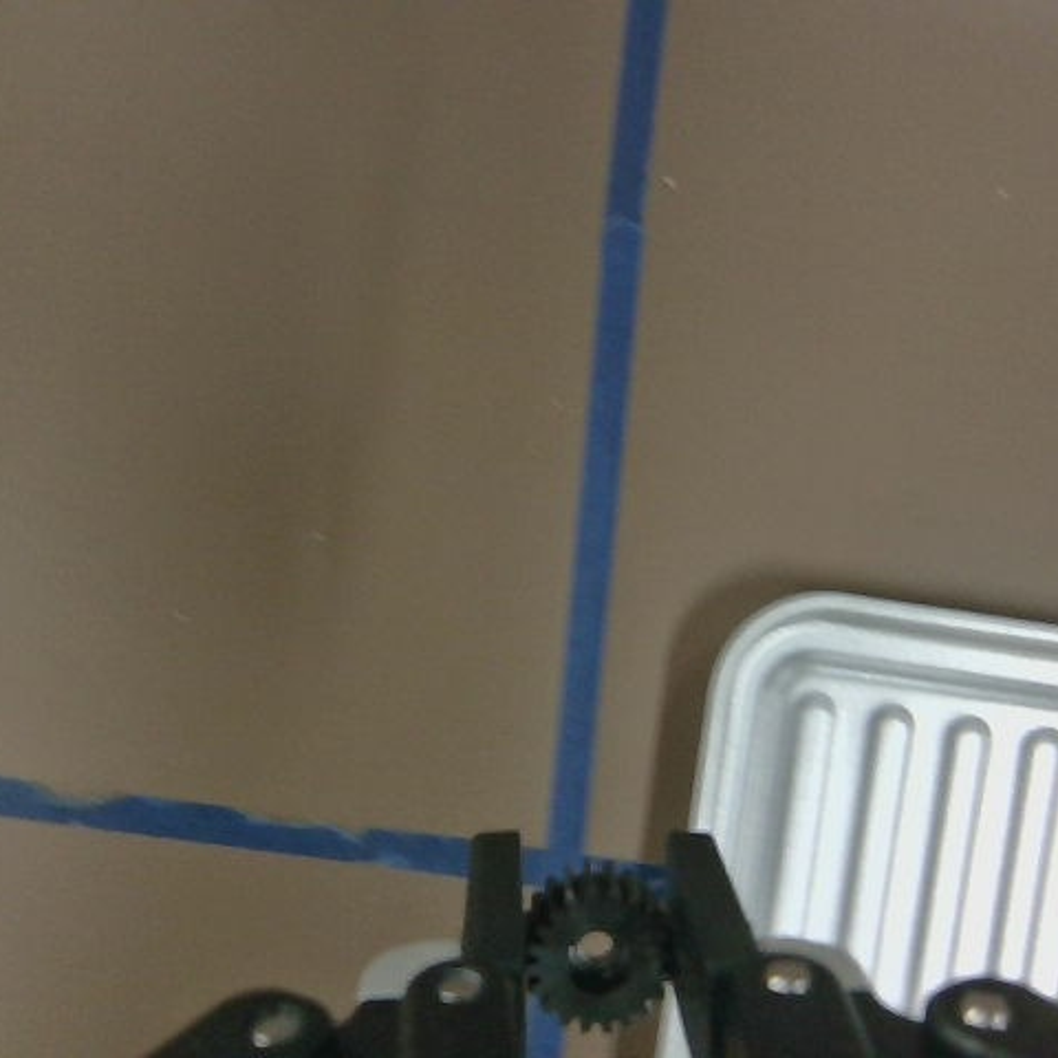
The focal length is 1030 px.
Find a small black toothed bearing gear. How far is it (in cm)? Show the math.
Position in the image: (594, 920)
Endpoints: (527, 947), (664, 947)
Size in pixels = 664 - 527 = 137 px
Actual size ≈ 1.7 cm
Distance from the camera = focal length * actual size / size in pixels = 1030 * 1.7 / 137 = 12.8 cm
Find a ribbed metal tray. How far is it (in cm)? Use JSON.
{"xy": [942, 794], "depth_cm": 25.8}
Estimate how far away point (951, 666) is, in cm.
25.7
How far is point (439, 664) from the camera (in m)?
0.26
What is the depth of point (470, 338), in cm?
25.5
